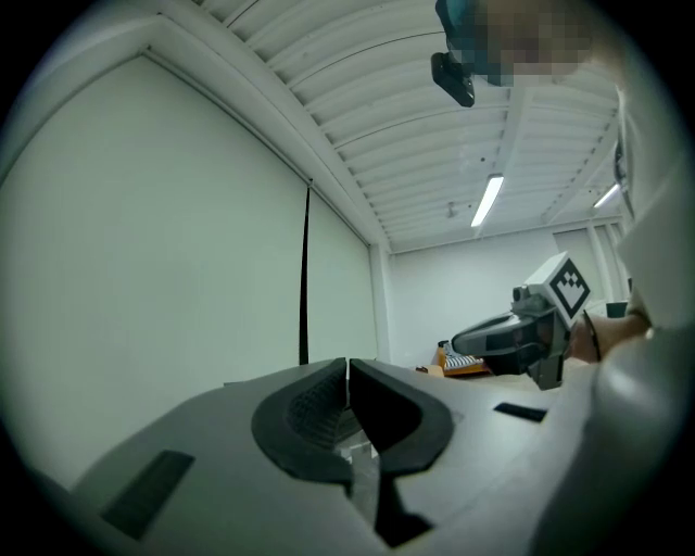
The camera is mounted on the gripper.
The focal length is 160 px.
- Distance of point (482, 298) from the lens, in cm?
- 295 cm.
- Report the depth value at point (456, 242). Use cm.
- Roughly 342 cm.
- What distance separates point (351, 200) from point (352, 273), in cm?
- Around 94 cm.
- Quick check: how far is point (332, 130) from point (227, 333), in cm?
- Close to 186 cm.
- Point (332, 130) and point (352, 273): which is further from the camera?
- Looks like point (352, 273).
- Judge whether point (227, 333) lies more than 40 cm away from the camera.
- yes
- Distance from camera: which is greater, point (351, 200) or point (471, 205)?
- That would be point (471, 205).
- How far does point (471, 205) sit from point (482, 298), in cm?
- My estimate is 195 cm.
